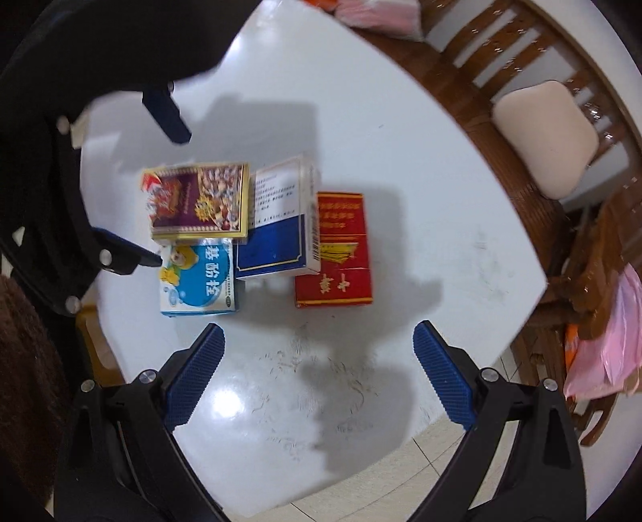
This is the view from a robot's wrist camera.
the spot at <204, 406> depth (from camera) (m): 0.158
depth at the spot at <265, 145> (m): 0.220
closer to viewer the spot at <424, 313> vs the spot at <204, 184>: spot at <204, 184>
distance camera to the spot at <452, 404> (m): 0.068
